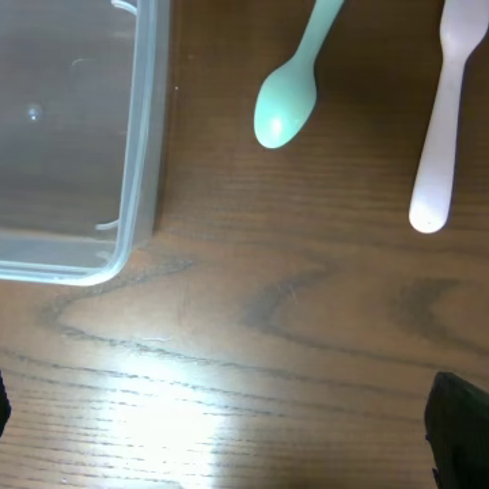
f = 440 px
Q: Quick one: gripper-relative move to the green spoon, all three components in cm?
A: The fingertips need to go 4.5 cm to the right, 4.3 cm up and 20.1 cm forward.
